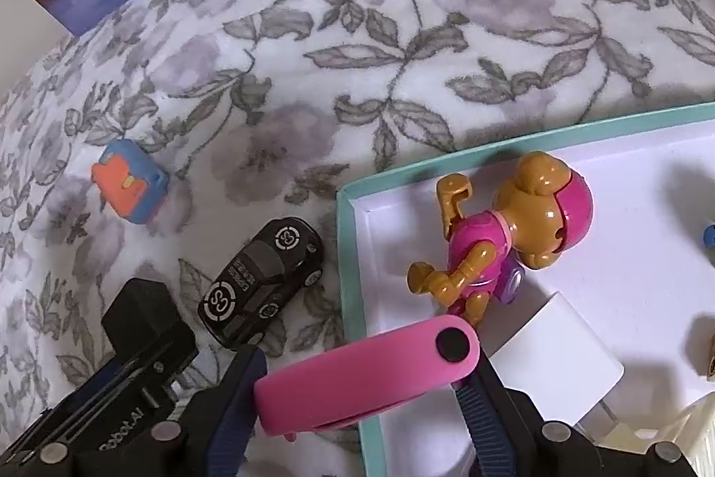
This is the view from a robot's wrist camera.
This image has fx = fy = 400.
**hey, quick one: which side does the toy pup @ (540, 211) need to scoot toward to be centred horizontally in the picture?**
left

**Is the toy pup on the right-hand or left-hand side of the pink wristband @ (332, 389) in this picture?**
right

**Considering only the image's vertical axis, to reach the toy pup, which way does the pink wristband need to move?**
up

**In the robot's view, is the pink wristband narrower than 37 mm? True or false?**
true

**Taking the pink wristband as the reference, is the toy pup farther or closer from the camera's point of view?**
farther

